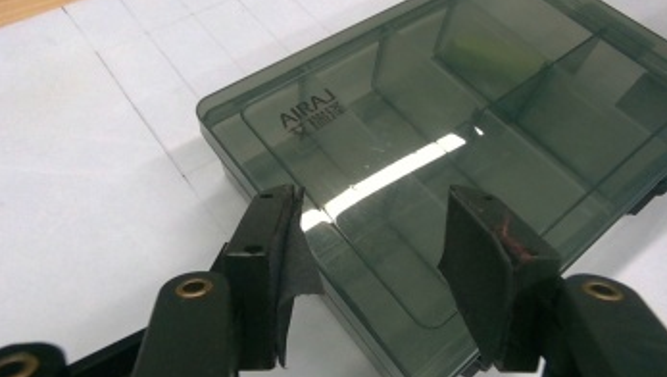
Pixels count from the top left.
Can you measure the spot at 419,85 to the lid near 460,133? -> Approx. 3.3 centimetres.
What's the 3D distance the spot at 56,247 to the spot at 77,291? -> Approx. 2.4 centimetres.
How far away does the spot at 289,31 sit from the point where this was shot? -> Approx. 25.8 centimetres.
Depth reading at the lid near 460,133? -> Approx. 17.5 centimetres.
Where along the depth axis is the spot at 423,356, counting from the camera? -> Approx. 11.9 centimetres.
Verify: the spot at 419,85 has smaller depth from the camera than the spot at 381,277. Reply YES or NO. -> NO.
